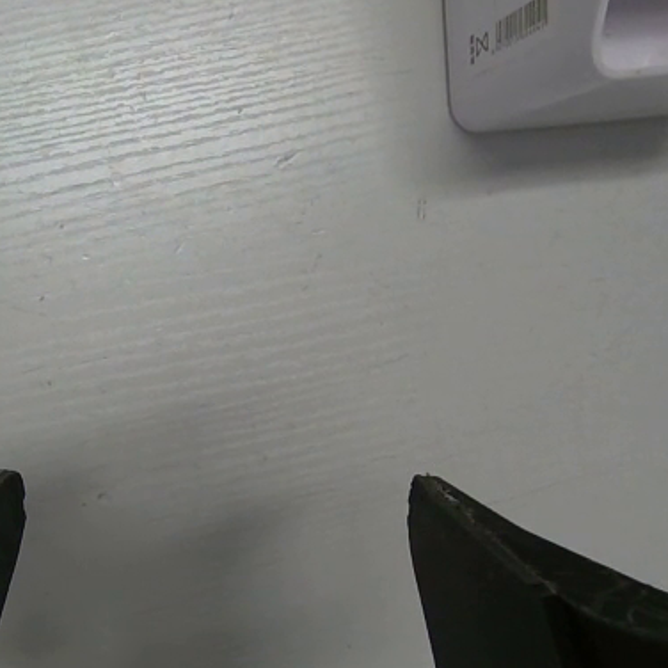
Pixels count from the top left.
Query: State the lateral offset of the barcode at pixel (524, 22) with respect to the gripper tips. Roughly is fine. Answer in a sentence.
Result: Compared with the fingertips, the barcode at pixel (524, 22) sits off to the side by 8 centimetres to the right.
